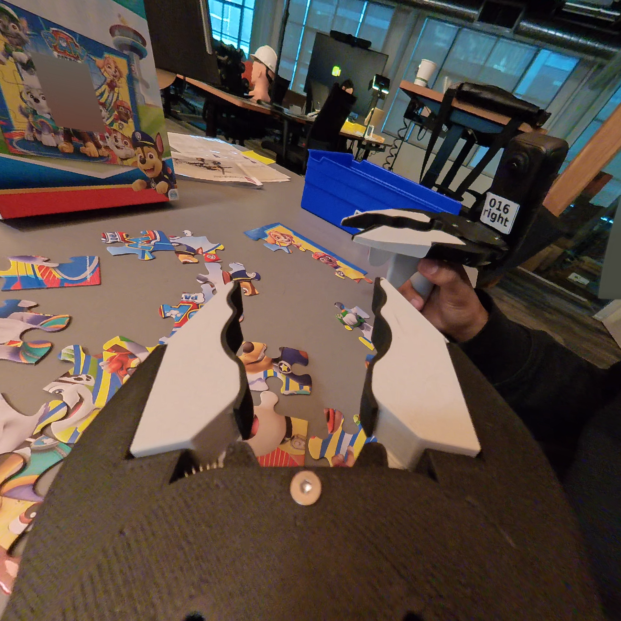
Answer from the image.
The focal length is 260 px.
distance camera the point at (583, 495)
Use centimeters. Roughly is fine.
18
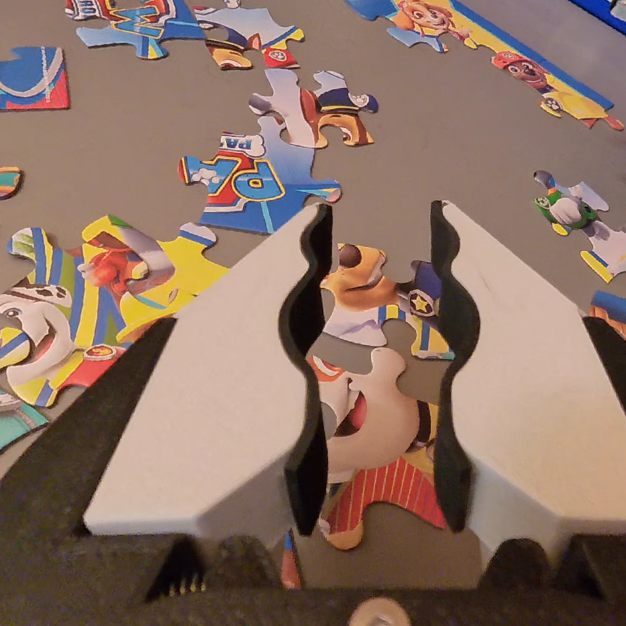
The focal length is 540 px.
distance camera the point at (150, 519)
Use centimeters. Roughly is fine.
7
